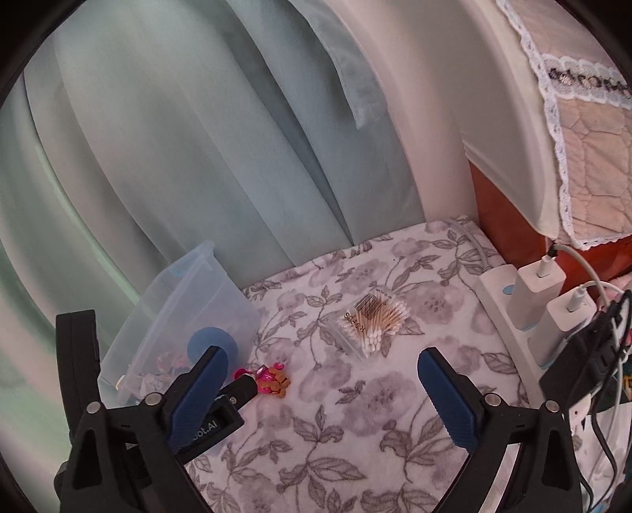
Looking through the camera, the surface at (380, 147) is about 286 mm away.
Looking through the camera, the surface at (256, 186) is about 312 mm away.
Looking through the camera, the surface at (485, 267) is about 231 mm away.
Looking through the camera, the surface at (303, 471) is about 183 mm away.
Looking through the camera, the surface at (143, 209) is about 335 mm away.
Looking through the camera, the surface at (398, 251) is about 353 mm away.
